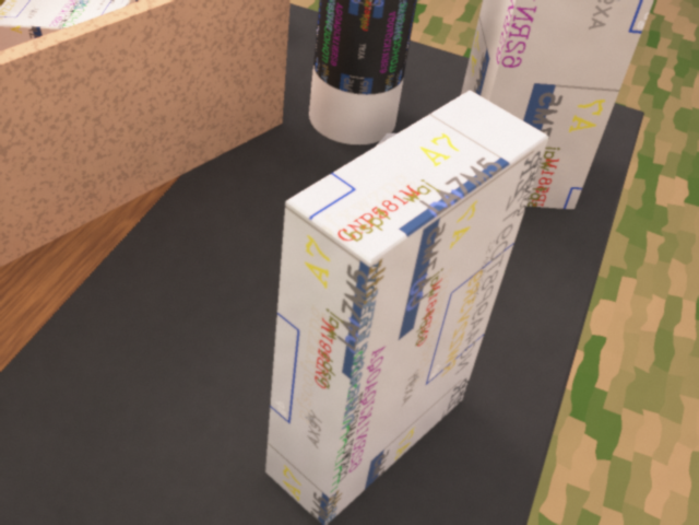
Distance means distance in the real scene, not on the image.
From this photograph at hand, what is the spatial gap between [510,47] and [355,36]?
3.99 inches

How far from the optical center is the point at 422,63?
678 mm

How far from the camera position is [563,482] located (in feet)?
4.344

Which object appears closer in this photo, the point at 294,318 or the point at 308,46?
the point at 294,318

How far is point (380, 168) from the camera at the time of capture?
0.316 meters

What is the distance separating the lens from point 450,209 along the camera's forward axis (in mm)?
308

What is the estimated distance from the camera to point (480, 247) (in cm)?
35.2

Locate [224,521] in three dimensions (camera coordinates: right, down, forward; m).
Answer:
(-0.056, 0.115, 0.400)

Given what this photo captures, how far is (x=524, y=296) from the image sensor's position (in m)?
0.517

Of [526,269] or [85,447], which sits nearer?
[85,447]

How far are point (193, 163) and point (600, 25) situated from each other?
25.4 cm

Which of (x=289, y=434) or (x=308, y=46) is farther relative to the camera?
(x=308, y=46)

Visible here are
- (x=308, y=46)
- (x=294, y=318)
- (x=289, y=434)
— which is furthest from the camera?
(x=308, y=46)

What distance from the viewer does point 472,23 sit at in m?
2.228

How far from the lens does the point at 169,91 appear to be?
0.510m

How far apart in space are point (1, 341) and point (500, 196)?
0.882 feet

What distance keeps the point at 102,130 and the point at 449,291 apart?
0.235 m

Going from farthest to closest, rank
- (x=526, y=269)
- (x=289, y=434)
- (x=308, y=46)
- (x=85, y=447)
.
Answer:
1. (x=308, y=46)
2. (x=526, y=269)
3. (x=85, y=447)
4. (x=289, y=434)

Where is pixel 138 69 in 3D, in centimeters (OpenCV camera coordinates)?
(-11.4, -10.4, 48.3)

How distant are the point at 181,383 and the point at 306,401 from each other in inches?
4.48

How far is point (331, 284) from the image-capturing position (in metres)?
0.305

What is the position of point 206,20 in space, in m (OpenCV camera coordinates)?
(-0.079, -0.135, 0.500)

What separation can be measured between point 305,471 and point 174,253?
176 millimetres
